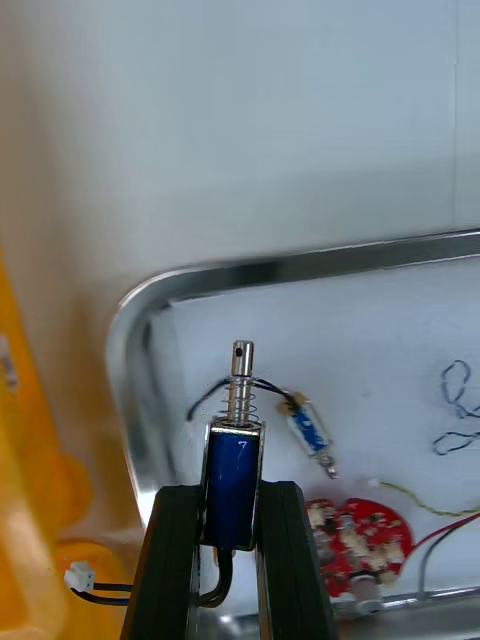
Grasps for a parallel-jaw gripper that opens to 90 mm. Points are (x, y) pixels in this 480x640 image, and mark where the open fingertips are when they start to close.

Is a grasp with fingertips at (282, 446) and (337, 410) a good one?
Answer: Yes

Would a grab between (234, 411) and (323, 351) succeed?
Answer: No

